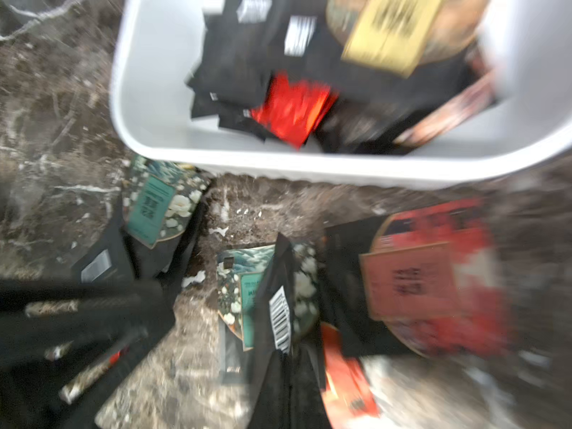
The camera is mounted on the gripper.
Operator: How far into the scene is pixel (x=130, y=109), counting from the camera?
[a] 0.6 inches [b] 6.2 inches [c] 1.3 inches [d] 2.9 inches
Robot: [b]
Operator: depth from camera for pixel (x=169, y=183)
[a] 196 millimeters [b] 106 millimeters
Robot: [a]
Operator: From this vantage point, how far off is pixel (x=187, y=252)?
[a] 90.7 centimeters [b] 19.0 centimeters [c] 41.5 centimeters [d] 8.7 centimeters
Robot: [b]
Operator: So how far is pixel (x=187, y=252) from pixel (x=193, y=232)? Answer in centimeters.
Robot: 1.6 centimeters
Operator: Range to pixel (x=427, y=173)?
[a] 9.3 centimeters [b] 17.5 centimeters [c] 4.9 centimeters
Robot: [a]
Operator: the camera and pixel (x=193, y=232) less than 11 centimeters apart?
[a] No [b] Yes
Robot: [a]
